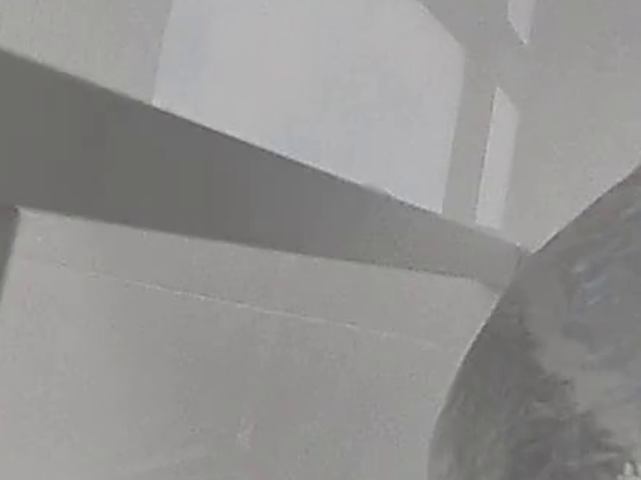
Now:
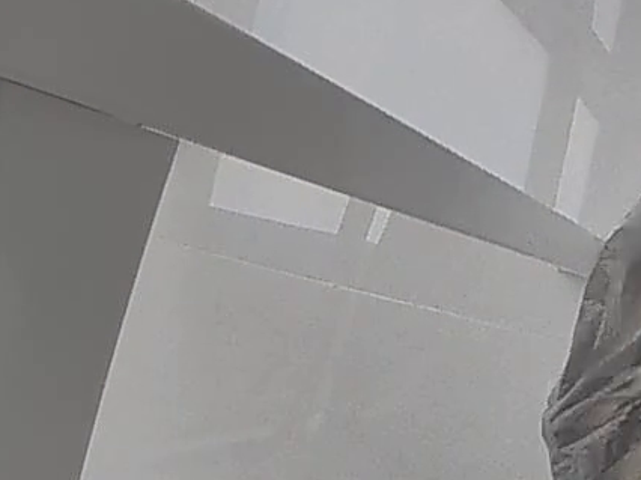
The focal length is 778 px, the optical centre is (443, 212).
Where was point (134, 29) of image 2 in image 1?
out of view
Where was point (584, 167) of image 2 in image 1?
[507, 158]
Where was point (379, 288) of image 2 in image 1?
[299, 305]
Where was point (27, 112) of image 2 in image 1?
out of view
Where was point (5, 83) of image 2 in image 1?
out of view
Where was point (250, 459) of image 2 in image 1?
out of view
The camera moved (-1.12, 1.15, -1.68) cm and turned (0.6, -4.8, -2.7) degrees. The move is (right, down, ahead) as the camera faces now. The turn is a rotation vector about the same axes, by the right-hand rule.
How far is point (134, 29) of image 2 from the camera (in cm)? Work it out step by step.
Match in image 1: out of view, so can't triangulate
Depth by eye ≈ 12.8 cm
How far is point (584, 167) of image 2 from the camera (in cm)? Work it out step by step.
Match in image 1: (507, 158)
Lens distortion: small
Corrected for the turn = (507, 158) rotated by (-0.6, 4.8, 2.7) degrees = (575, 170)
Shift in x = 575 - 584 = -9 px, too small to triangulate
Depth by eye ≈ 47.3 cm
